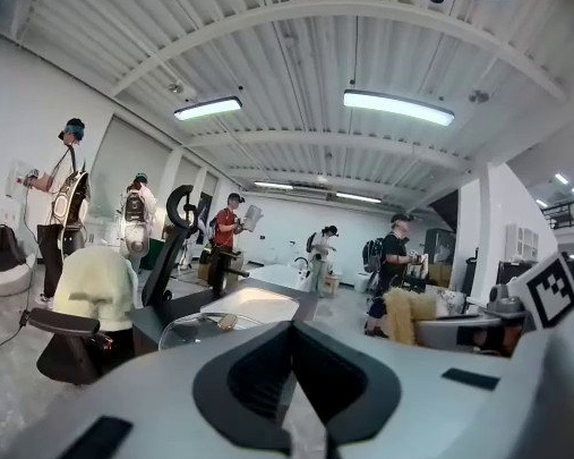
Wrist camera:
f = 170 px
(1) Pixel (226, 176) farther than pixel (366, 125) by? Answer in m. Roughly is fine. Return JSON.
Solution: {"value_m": 2.6}
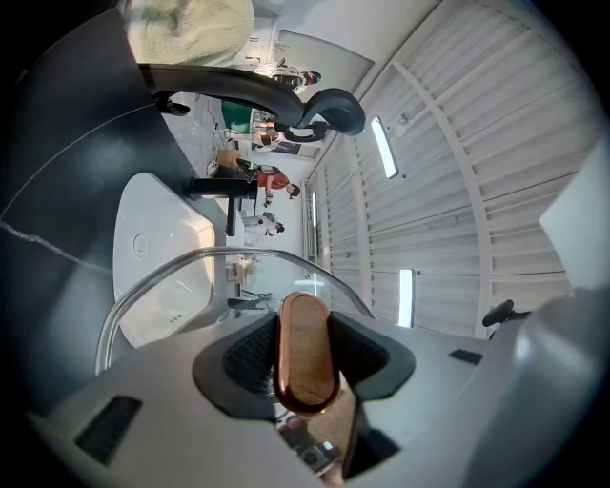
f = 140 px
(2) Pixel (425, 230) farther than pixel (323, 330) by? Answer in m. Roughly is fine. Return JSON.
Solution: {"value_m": 1.4}
